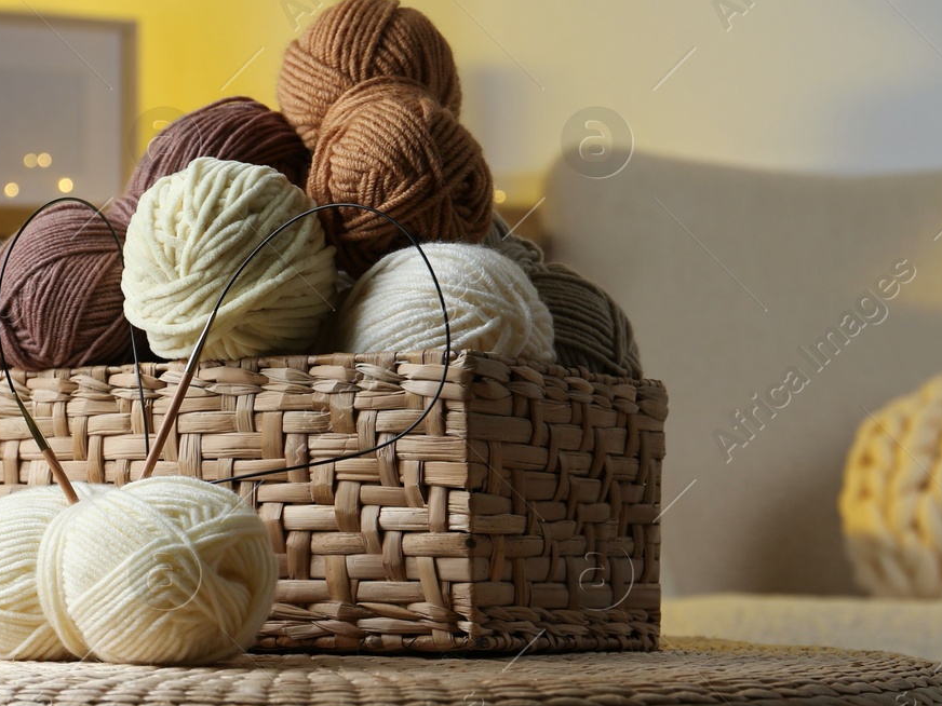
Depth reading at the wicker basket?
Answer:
100.0 cm.
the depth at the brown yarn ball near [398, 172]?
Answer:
107.6 cm.
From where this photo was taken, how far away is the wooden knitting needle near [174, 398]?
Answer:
102.2 cm.
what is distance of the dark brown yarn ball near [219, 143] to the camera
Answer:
111.7 cm.
